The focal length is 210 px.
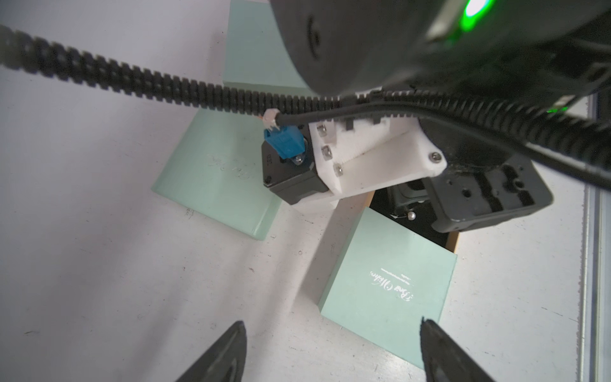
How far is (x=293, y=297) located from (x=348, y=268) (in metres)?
0.060

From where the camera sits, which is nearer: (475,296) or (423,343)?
(423,343)

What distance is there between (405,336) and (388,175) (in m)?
0.133

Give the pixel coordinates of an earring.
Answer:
(410, 215)

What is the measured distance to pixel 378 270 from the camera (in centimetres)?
17.7

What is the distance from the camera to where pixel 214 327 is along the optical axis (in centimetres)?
18.4

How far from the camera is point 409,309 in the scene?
0.564 ft

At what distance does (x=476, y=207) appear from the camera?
0.105m

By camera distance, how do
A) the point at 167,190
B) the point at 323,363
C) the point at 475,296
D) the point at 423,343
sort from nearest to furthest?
the point at 423,343, the point at 167,190, the point at 323,363, the point at 475,296

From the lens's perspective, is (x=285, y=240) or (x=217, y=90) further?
(x=285, y=240)

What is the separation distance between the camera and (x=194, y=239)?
198 millimetres

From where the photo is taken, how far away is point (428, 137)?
0.345 feet

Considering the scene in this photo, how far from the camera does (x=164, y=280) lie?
188 millimetres

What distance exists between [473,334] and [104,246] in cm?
35.1

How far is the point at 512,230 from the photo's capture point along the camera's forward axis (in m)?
0.232

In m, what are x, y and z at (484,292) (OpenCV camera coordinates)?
(0.172, 0.091, 0.215)

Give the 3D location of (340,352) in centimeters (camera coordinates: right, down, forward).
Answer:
(2.3, 13.0, 19.0)

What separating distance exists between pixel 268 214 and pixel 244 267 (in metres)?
0.057
